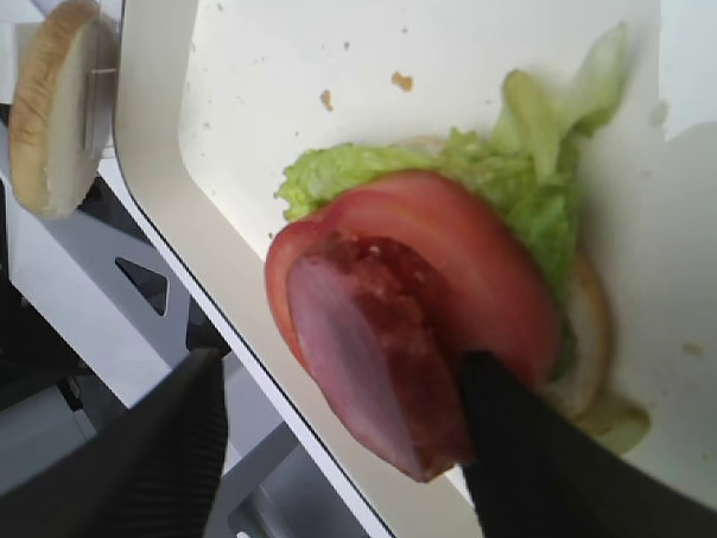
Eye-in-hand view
> Where does the pinkish meat patty at column 378, row 348 sit laterally compared with the fingertips (millimetres)?
right 7mm
> The gripper should point straight at the tomato slice at column 483, row 265. How far must it move in each in-plane direction?
a) right 28mm, up 27mm
b) right 28mm, down 27mm
c) left 28mm, up 27mm
d) left 28mm, down 27mm
a) right 28mm, up 27mm
> The tomato slice at column 483, row 265 — how far ahead of the fingertips along the approach axis (millimetres)?
6mm
